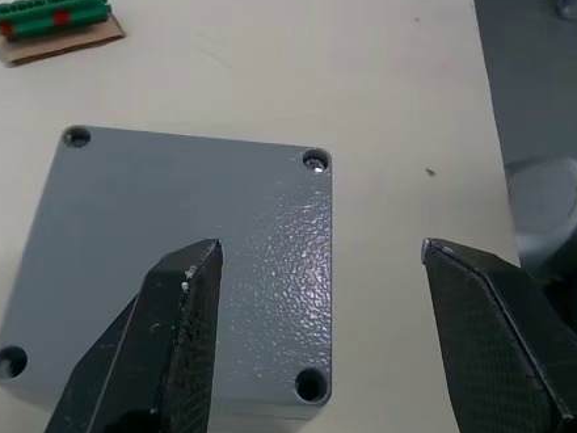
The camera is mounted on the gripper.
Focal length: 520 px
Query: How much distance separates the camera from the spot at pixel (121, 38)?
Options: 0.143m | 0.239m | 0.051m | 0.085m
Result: 0.239m
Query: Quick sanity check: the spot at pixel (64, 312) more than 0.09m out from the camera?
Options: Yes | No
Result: Yes
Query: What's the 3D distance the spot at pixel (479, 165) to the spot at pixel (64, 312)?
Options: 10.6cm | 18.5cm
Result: 18.5cm
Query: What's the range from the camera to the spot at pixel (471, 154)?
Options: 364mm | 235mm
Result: 235mm
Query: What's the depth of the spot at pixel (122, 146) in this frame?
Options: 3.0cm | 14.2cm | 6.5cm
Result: 14.2cm
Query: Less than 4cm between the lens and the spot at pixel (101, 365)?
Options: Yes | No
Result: No
